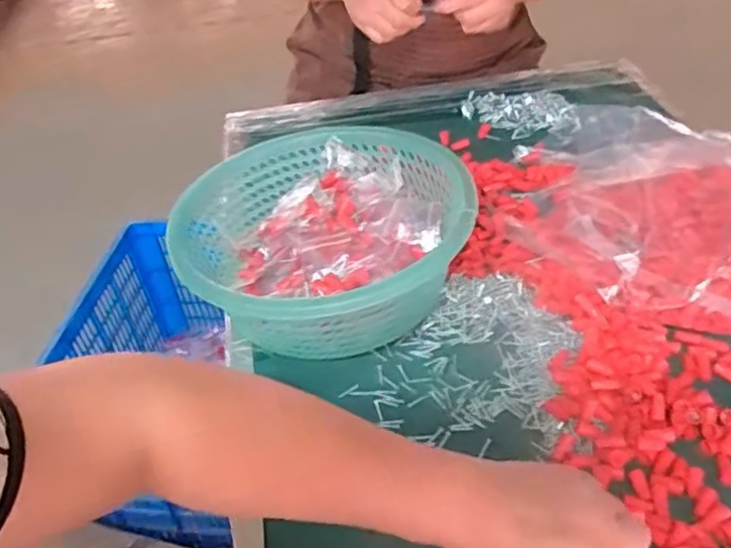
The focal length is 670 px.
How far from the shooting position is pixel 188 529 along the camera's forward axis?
123.9 cm

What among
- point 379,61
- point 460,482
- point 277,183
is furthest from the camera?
point 379,61

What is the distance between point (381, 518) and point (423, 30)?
2.774 feet

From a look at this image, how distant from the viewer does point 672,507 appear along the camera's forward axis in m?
0.479

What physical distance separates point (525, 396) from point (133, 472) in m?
0.337

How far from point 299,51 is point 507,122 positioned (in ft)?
1.608

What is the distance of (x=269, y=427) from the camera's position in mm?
368

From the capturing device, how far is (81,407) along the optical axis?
0.341 metres

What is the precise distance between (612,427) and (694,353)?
12.0 cm

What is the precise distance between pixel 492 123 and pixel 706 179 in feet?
0.956

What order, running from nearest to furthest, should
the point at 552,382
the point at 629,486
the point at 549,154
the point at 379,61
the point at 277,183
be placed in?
the point at 629,486 → the point at 552,382 → the point at 277,183 → the point at 549,154 → the point at 379,61

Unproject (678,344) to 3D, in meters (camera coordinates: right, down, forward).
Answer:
(0.275, 0.062, 0.594)

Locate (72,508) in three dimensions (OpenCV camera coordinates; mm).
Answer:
(-145, 116, 334)

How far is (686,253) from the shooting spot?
648 millimetres

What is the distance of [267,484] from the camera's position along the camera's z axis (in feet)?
1.195

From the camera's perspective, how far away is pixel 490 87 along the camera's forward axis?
99.3 cm

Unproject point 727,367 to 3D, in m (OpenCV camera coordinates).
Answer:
(0.307, 0.079, 0.572)

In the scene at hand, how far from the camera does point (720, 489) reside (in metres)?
0.486

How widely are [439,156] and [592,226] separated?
6.47 inches

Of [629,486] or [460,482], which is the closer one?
[460,482]

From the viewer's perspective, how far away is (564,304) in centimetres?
62.9

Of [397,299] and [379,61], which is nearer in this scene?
[397,299]

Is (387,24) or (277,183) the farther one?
(387,24)
